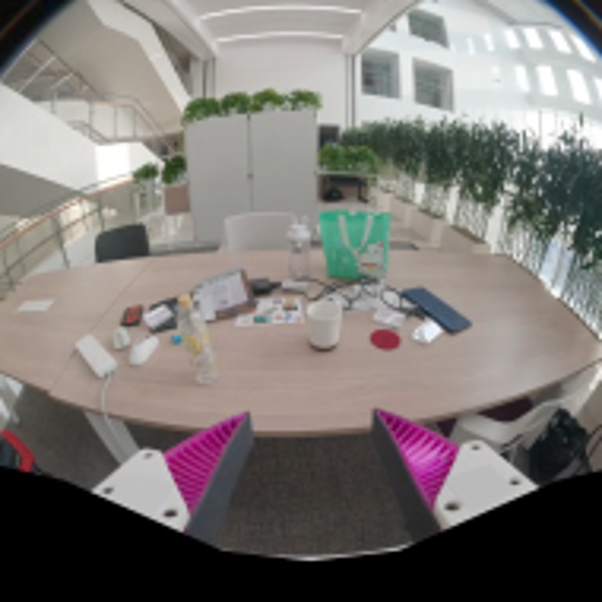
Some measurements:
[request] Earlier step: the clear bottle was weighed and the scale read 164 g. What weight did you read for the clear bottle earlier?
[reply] 164 g
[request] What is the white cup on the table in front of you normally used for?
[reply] It is normally used for holding drinks.
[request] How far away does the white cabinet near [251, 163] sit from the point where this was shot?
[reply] 2959 mm
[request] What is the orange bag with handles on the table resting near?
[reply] The bag with handles is green, not orange, and it stands near a tangle of dark cables.
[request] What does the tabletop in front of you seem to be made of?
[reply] It seems to be made of wood or a wood-look laminate.
